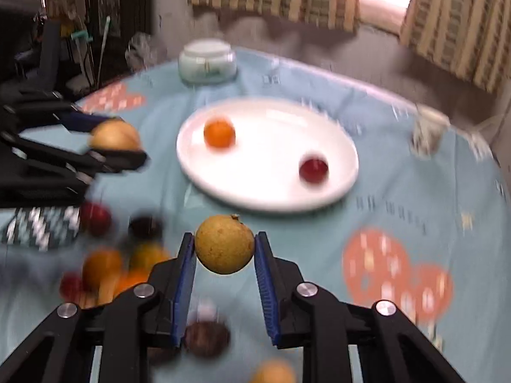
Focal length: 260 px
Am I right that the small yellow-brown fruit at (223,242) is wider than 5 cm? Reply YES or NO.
NO
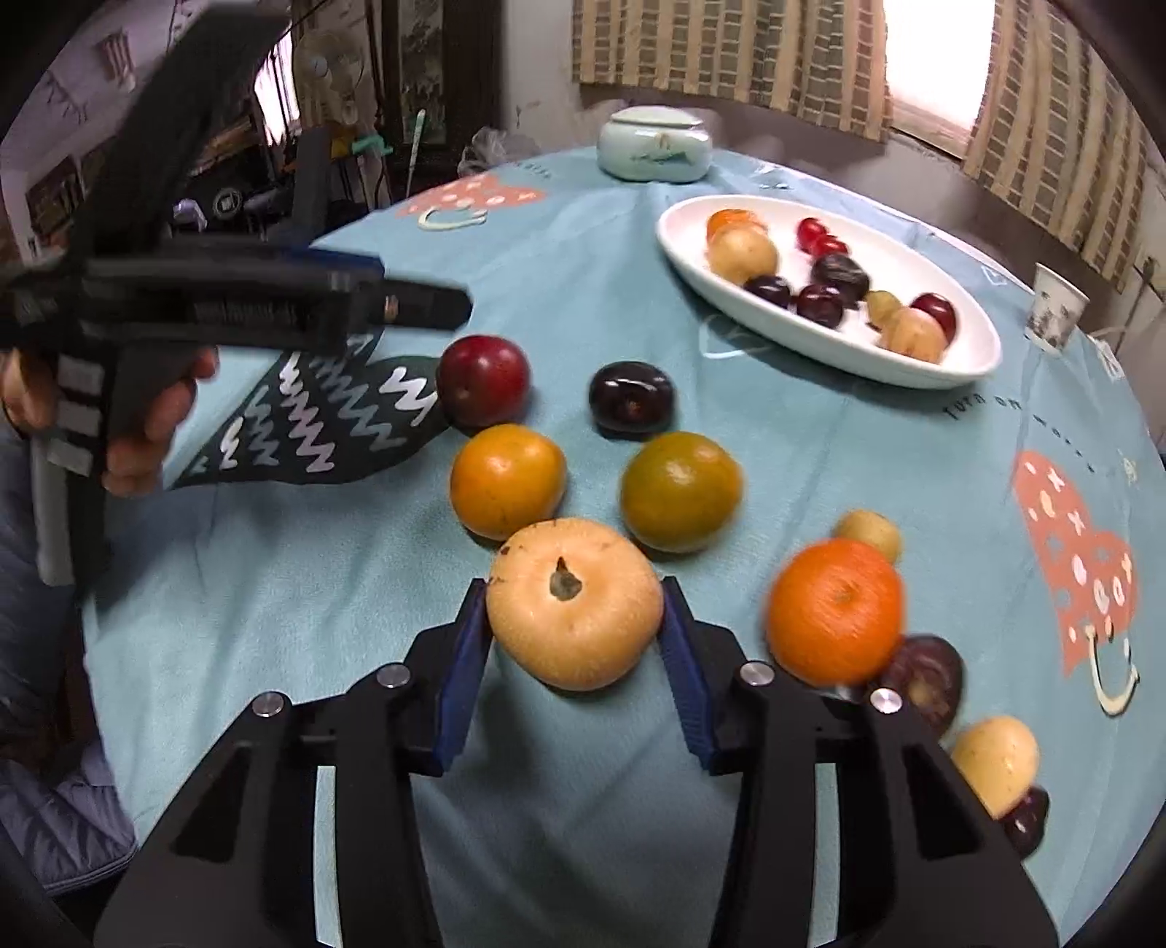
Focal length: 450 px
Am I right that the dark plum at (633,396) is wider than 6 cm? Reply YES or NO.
NO
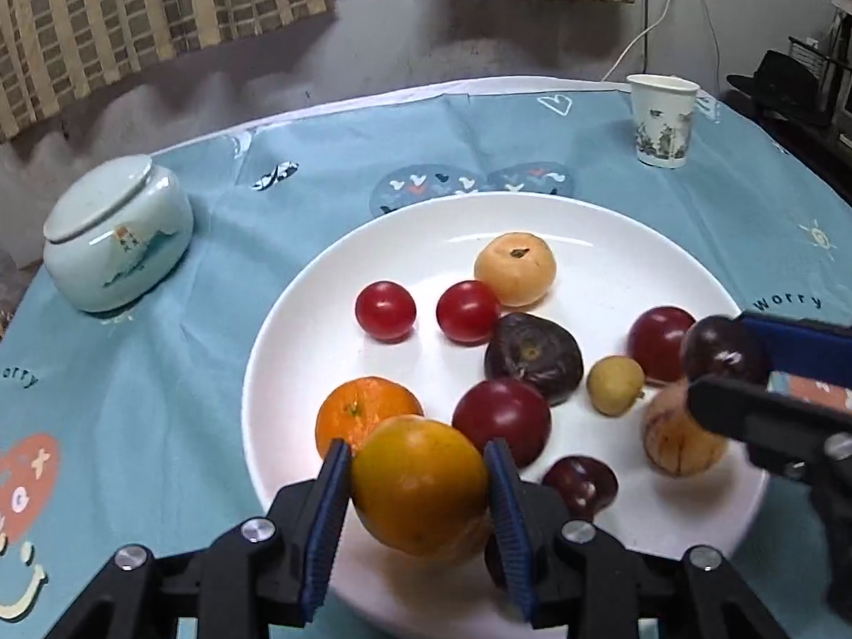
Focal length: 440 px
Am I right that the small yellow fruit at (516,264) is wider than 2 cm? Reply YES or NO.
YES
